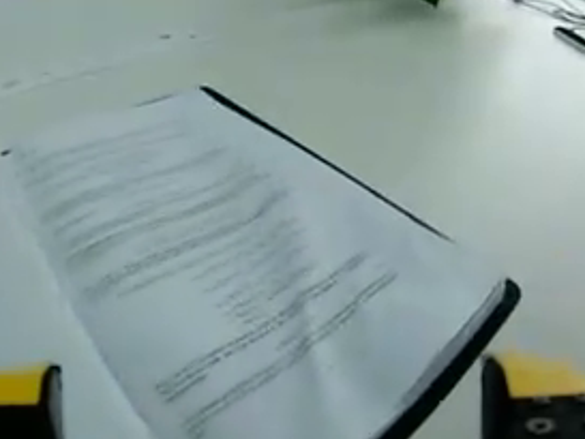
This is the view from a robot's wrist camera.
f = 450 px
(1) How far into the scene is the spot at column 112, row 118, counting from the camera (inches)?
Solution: 13.0 in.
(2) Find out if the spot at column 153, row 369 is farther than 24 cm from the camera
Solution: No.
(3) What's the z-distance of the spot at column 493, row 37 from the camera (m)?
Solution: 0.656 m.
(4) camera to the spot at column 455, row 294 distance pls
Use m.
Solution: 0.222 m.
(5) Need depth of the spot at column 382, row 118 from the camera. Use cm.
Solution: 38.6 cm.
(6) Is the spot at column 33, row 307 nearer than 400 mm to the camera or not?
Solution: Yes.
